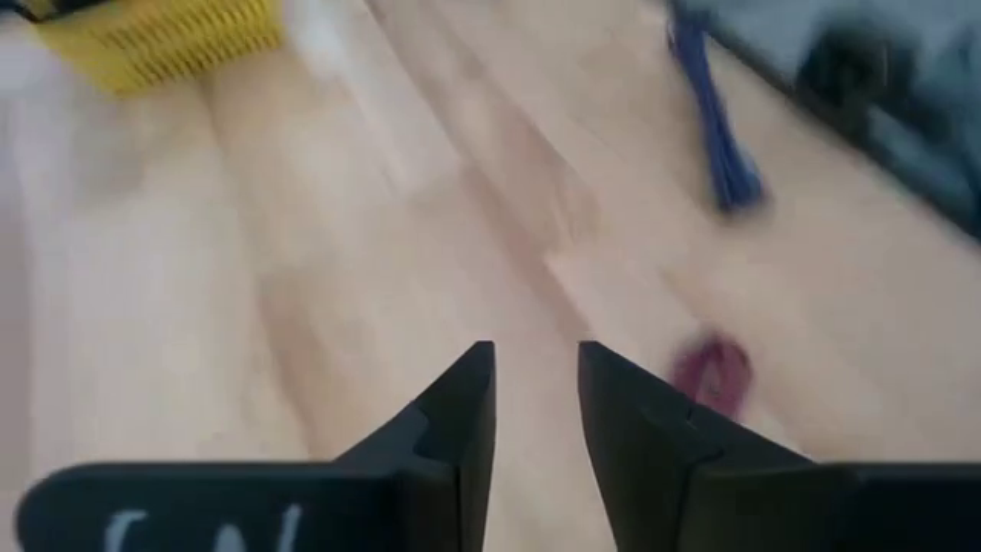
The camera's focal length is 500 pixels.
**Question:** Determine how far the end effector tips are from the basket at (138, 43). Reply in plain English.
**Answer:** From the fingertips, the distance to the basket at (138, 43) comes to 0.370 meters.

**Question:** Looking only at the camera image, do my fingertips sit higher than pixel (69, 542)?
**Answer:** Yes.

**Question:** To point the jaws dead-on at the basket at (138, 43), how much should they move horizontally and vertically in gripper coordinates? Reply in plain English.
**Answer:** The sideways and vertical offset from the gripper's axis to the basket at (138, 43) is 0.246 meters left and 0.092 meters up.

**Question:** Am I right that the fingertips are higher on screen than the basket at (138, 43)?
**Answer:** No.

